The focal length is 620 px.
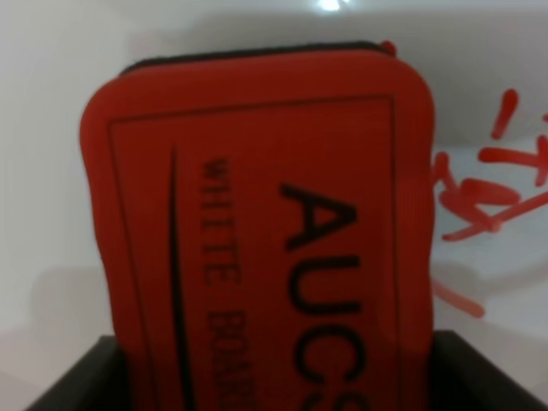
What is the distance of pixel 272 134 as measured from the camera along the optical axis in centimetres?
9.8

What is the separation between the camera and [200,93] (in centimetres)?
9.6

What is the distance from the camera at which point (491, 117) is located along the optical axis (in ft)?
0.49

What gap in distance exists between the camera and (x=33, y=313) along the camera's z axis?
0.17 meters

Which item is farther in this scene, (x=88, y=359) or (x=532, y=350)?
(x=532, y=350)

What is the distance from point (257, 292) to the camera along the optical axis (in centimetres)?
10.4

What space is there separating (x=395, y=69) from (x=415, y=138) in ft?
0.04

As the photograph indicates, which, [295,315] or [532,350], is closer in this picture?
[295,315]

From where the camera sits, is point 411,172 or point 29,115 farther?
point 29,115

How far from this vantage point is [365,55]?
0.322ft

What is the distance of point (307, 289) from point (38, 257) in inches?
3.44

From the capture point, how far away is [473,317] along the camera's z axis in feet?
0.54

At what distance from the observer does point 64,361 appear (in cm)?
16.9

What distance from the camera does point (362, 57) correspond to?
0.10 m

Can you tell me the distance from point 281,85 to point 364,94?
0.043ft

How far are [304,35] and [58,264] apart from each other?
8.6cm

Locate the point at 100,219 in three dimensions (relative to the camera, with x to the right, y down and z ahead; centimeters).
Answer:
(-2.8, 0.2, 10.1)

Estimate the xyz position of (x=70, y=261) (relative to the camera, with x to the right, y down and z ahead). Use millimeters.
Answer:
(-53, 15, 161)

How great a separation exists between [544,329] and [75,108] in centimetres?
13.1

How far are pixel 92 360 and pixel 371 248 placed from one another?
51mm

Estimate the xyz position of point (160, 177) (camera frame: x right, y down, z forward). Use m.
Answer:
(-0.018, -0.005, 0.099)
